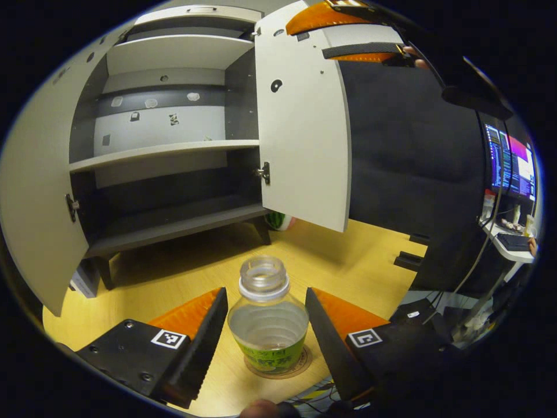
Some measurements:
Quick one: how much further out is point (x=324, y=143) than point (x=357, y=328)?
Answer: 22.1 cm more distance.
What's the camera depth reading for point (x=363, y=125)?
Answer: Roughly 66.8 cm.
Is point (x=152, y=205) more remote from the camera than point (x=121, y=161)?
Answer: yep
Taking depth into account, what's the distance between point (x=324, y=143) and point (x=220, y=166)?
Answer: Close to 48.1 cm.
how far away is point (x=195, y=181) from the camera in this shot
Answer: Its depth is about 62.2 cm.
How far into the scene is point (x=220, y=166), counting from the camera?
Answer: The camera is 67.0 cm from point (x=220, y=166).
